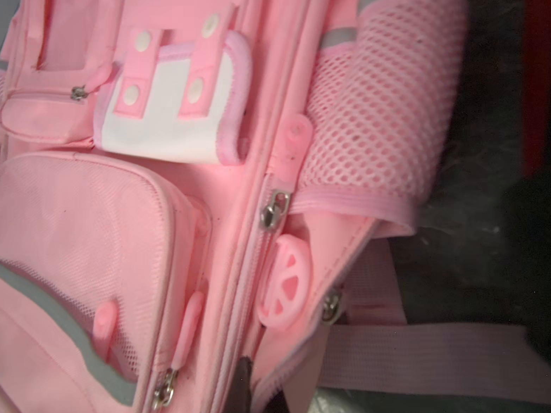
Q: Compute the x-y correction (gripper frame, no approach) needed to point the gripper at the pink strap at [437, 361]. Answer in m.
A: 0.083 meters right / 0.021 meters down
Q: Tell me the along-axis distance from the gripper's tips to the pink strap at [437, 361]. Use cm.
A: About 0.7 centimeters
